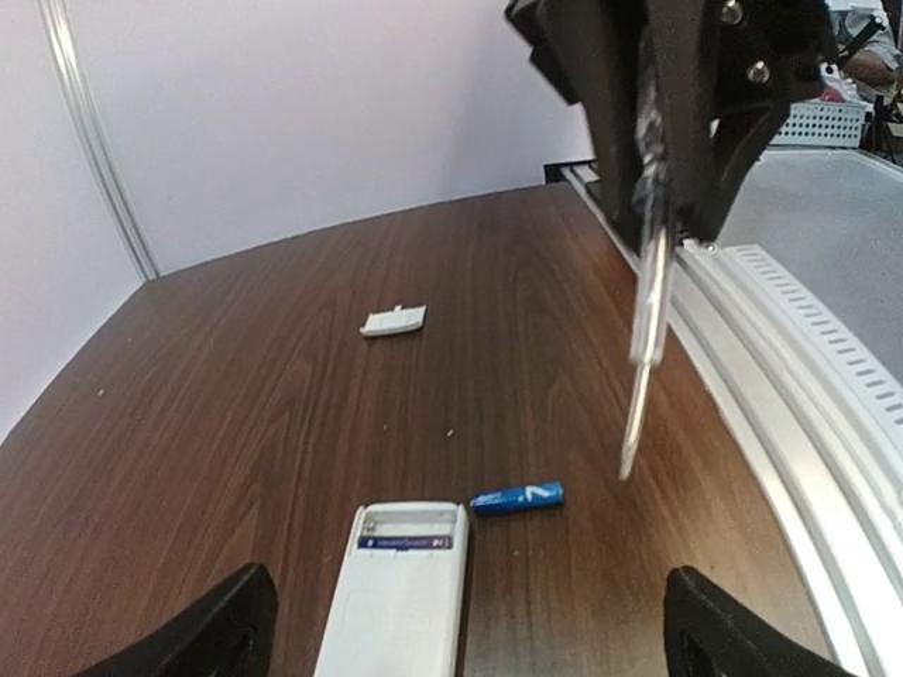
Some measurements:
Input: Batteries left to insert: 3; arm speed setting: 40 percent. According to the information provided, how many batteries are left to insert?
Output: There are 3 batteries left to insert.
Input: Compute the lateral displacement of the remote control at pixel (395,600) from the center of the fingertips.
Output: 2.9 centimetres left.
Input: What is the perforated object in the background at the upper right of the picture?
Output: It appears to be a white plastic basket.
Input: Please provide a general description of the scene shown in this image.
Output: The image shows a brown wood-grain surface beside a pale wall, with a white device at the bottom whose compartment is open, a small blue cylinder beside it and a small white piece farther back. A black mechanical arm holding a slender metal tool extends down from the upper right. Dark gripper fingertips are visible at the lower edges, and a white perforated basket appears in the background at the upper right.
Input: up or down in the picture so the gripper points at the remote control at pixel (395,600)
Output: Nudge it down.
